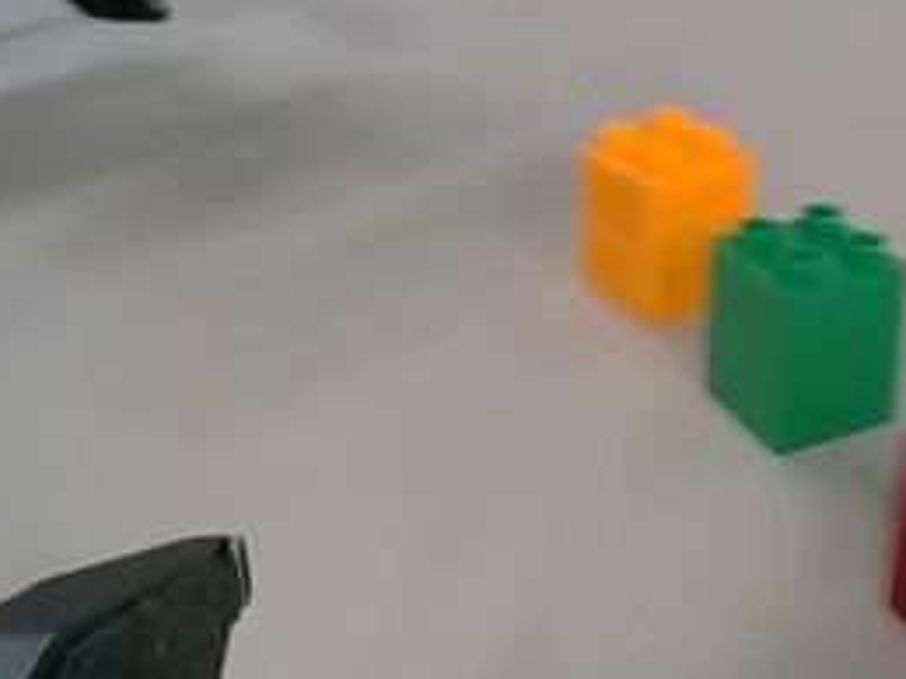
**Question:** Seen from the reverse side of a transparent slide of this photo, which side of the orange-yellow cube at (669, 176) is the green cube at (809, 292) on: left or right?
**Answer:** Left.

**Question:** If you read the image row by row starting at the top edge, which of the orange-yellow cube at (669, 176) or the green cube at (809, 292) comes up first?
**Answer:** The orange-yellow cube.

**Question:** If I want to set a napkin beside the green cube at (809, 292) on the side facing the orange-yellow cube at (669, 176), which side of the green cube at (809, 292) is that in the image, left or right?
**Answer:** Left.

